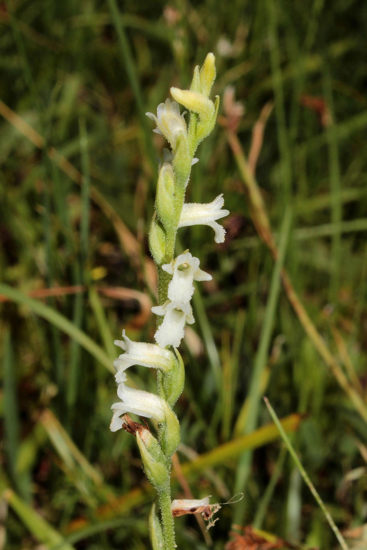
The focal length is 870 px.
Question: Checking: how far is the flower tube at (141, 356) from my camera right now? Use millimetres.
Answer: 107 mm

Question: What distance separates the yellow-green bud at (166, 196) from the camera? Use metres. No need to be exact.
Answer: 0.11 m

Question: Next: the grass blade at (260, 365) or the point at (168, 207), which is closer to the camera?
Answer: the point at (168, 207)

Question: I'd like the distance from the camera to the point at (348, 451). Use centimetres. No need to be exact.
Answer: 16 cm

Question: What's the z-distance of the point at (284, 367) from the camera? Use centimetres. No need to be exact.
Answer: 17 cm

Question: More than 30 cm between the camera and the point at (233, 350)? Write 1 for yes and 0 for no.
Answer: 0

